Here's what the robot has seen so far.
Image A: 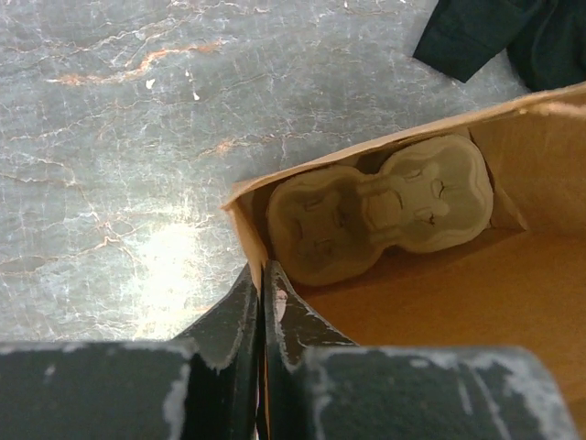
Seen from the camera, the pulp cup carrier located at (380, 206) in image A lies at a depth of 33 cm.
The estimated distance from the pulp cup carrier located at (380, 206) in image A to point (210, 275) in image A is 19 cm.
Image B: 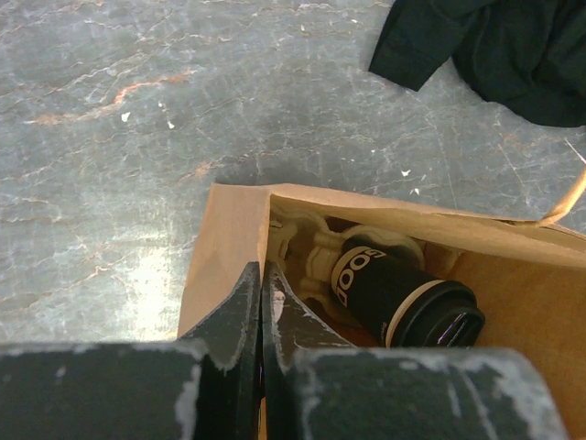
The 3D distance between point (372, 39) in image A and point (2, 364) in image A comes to 44 cm.
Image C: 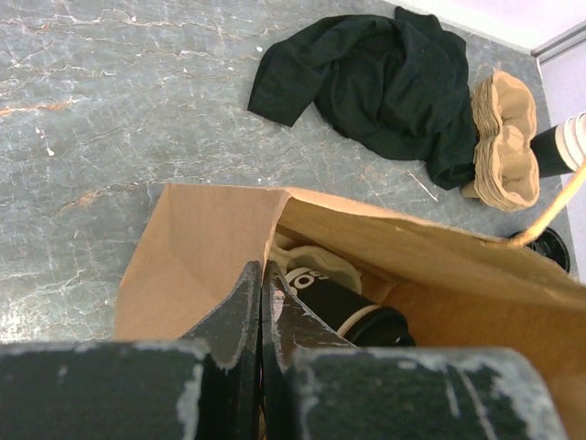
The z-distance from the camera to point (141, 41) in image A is 38 cm.
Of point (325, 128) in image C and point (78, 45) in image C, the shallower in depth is point (78, 45) in image C.
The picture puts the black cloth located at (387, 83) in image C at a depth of 53 cm.
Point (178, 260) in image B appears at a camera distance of 42 cm.
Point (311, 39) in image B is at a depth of 44 cm.
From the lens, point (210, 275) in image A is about 41 cm away.
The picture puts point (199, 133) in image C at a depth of 45 cm.
